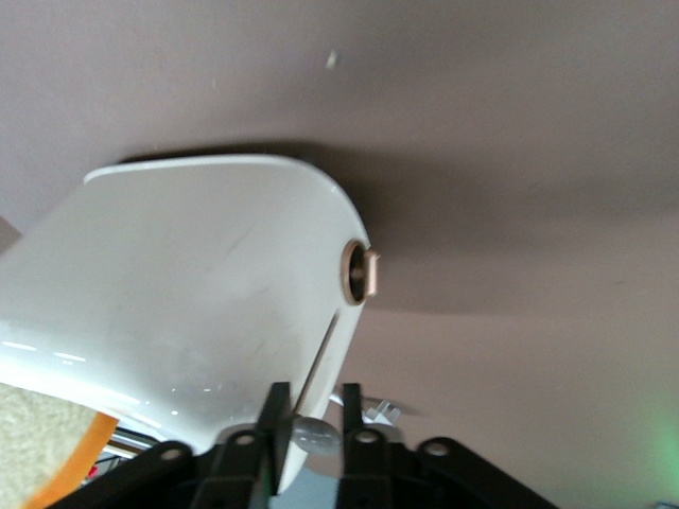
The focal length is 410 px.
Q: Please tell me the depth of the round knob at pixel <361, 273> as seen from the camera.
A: 244 millimetres.
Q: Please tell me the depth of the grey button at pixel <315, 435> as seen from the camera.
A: 172 millimetres.
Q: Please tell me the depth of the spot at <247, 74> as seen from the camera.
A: 220 millimetres.
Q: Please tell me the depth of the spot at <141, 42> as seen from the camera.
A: 226 millimetres.
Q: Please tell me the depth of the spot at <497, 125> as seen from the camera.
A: 199 millimetres.
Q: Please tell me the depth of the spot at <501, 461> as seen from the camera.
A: 492 millimetres.
